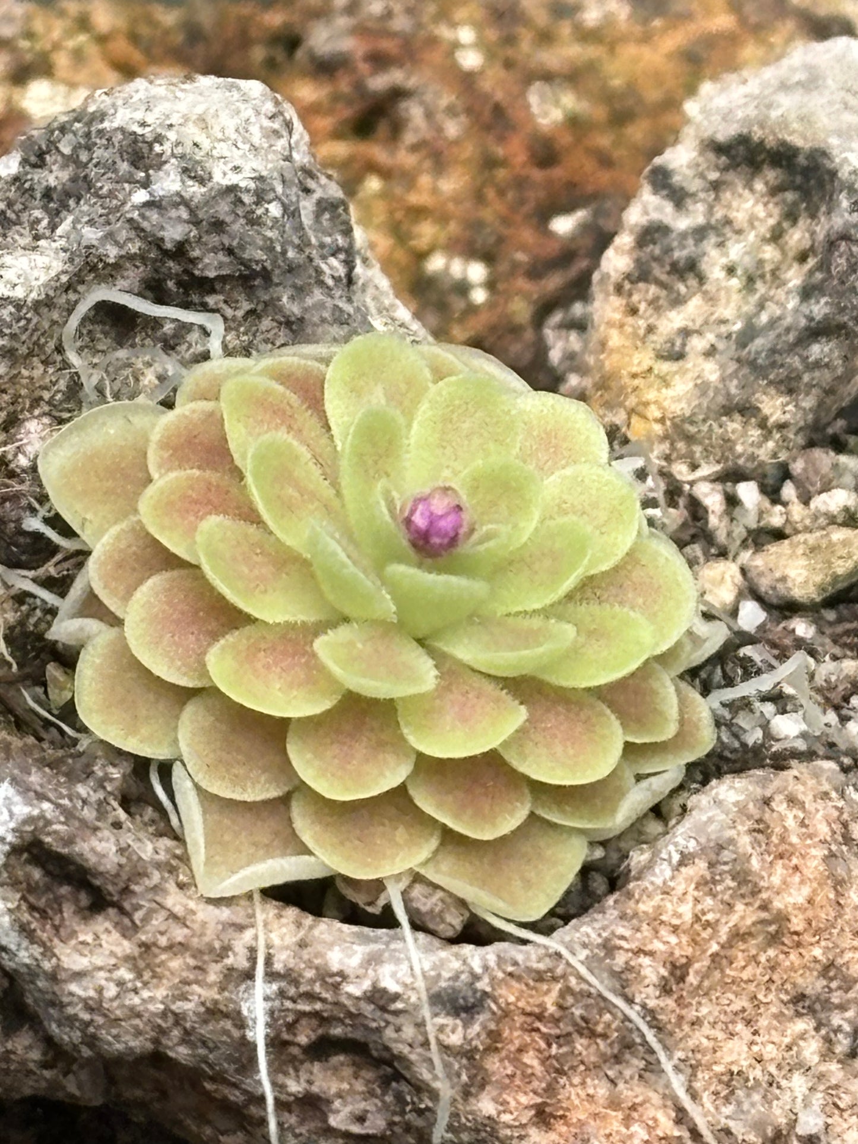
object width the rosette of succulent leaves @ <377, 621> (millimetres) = 35
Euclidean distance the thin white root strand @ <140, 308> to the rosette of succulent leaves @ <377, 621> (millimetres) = 22
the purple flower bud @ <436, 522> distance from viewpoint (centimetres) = 7.9
